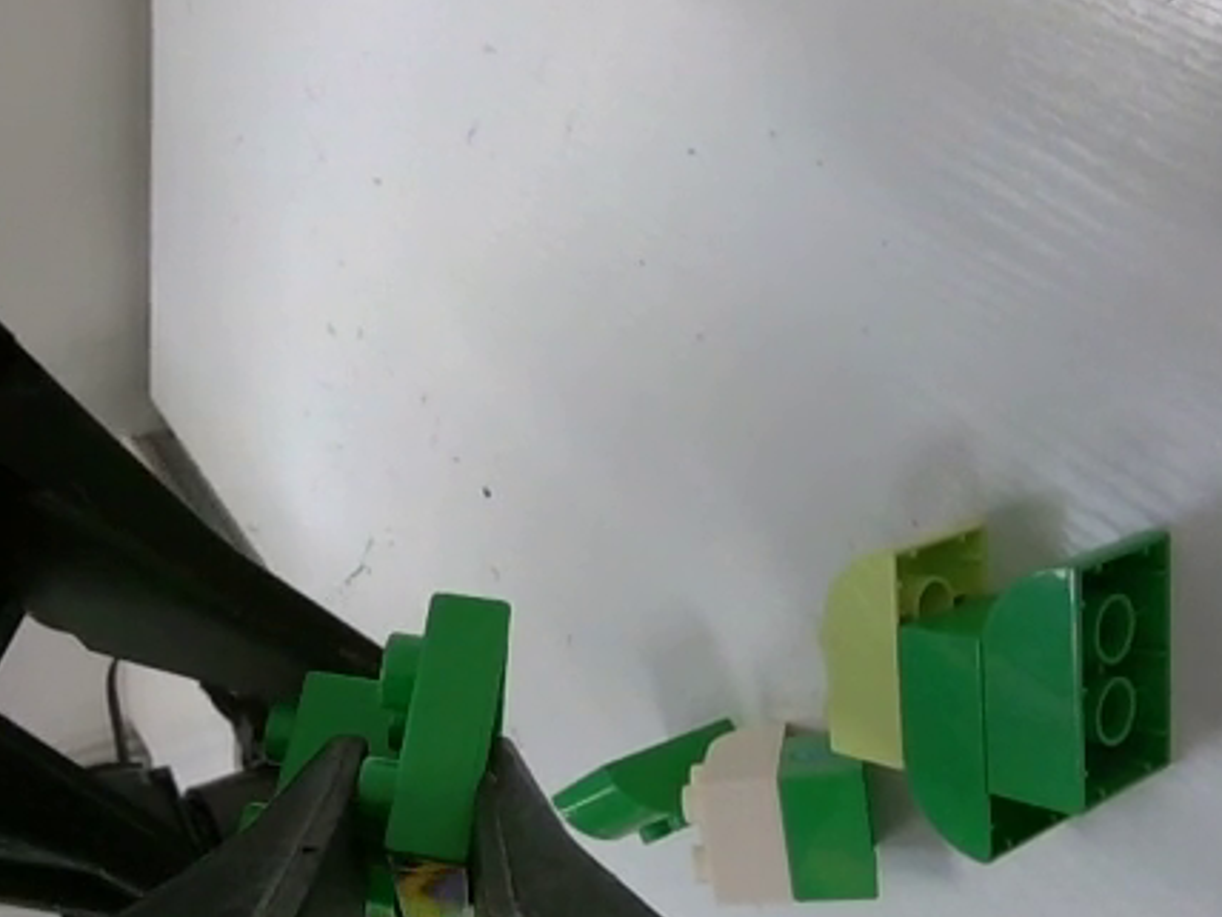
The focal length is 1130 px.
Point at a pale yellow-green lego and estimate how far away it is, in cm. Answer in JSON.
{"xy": [926, 578], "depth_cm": 23.1}
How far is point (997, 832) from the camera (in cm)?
22.3
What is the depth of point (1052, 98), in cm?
20.7
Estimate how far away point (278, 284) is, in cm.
51.0
